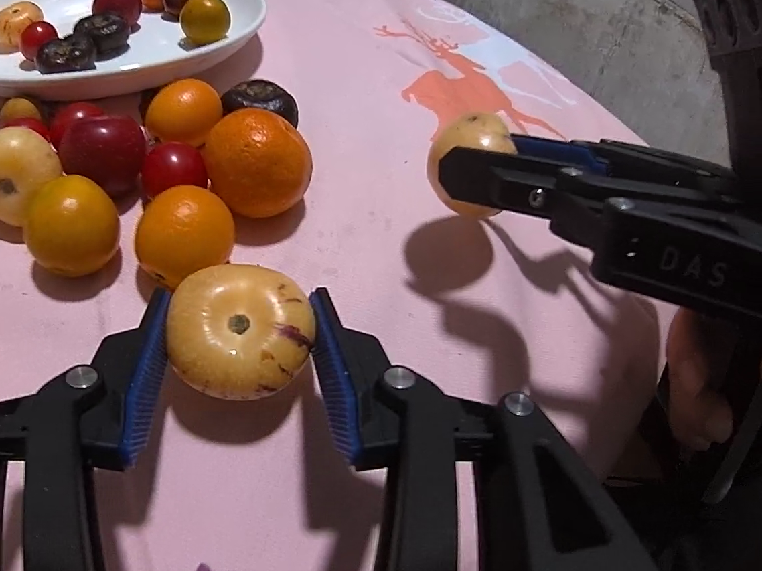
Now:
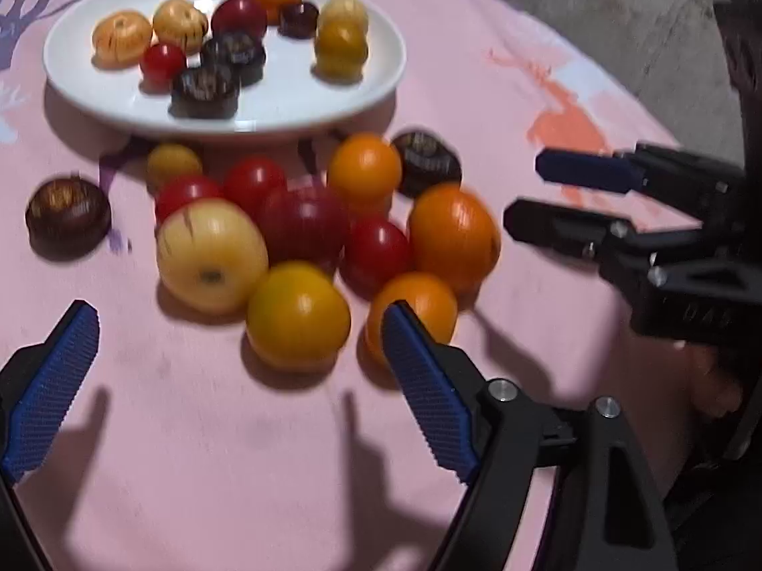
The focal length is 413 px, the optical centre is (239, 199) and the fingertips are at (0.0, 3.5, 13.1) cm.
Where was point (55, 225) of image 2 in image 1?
out of view
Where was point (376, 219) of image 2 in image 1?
[175, 145]
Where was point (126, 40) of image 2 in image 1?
[18, 25]
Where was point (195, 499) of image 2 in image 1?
out of view
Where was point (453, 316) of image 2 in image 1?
[230, 228]
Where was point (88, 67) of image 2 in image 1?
out of view
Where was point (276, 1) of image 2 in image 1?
out of view
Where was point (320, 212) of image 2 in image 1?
[112, 135]
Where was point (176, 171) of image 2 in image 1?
[14, 116]
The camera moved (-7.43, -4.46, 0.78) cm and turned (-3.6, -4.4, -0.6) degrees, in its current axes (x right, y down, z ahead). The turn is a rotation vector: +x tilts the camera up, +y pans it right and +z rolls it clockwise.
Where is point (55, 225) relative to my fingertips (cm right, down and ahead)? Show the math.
In image 1: out of view, so can't triangulate
Depth by eye ≈ 17.3 cm
Right of the camera ≈ -8.3 cm
Down from the camera ≈ 1.2 cm
From the fingertips = (right, down, depth) - fingertips = (-8.3, 1.2, 17.3) - (0.0, 3.5, 13.1) = (-8.3, -2.3, 4.2) cm
Is that point where the fingertips would close? no
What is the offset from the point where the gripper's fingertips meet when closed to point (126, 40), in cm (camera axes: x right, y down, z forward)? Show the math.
In image 1: (18, 25)
Lens distortion: too large to triangulate
Depth by eye ≈ 26.1 cm
Right of the camera ≈ -7.7 cm
Down from the camera ≈ -10.9 cm
From the fingertips = (right, down, depth) - fingertips = (-7.7, -10.9, 26.1) - (0.0, 3.5, 13.1) = (-7.7, -14.4, 13.0) cm
Is that point where the fingertips would close? no
